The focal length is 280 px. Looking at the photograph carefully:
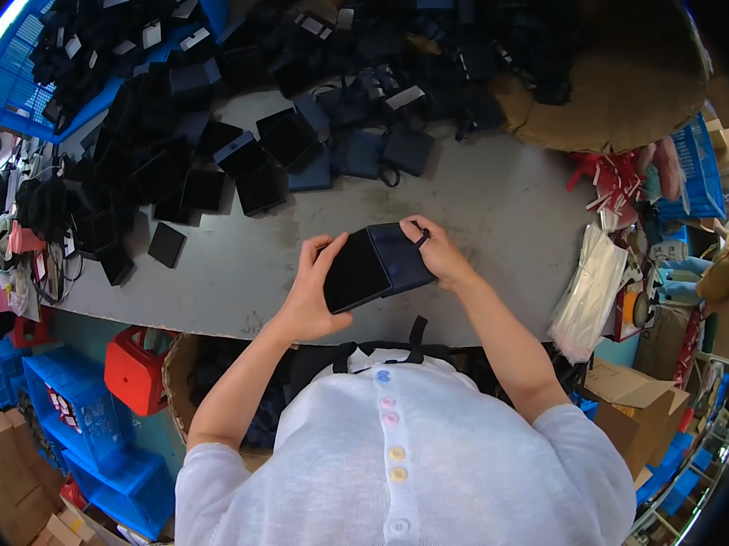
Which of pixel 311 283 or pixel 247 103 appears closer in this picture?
pixel 311 283

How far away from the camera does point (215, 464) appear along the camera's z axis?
22.0cm

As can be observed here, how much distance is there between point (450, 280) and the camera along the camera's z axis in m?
0.371

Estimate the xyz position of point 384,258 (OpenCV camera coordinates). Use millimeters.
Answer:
(25, -18, 354)

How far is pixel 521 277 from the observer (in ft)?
2.012

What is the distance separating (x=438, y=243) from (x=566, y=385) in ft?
2.696

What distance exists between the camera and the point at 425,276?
0.382 metres

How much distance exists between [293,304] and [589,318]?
77.7cm

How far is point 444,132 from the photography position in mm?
575

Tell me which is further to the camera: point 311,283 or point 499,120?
point 499,120

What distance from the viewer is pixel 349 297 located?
0.356m

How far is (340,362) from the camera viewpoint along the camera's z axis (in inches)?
16.13

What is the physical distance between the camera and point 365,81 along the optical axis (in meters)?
0.477

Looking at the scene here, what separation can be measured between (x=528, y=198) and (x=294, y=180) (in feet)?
1.852

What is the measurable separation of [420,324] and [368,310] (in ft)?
0.382

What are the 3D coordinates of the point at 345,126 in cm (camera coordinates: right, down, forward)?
(-3.6, -30.0, 52.3)

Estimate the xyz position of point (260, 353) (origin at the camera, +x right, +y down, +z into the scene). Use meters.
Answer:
(-0.128, 0.099, 0.320)

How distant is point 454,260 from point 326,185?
1.035 feet

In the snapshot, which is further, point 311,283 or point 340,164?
point 340,164

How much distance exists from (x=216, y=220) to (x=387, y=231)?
0.394 meters

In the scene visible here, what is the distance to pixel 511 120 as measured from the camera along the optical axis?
1.833 feet
